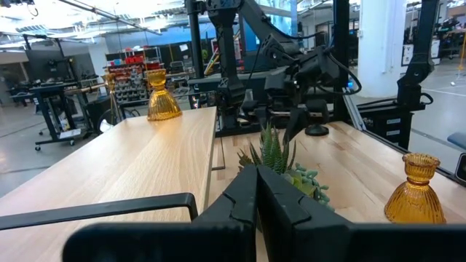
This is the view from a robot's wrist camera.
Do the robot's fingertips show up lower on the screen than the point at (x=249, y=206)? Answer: No
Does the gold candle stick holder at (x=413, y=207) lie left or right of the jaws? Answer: Right
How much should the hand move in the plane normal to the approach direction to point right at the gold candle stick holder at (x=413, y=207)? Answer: 0.216 m right, 0.134 m down
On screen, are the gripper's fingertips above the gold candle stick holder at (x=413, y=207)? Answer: Yes
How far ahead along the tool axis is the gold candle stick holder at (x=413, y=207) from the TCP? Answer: 0.151 m
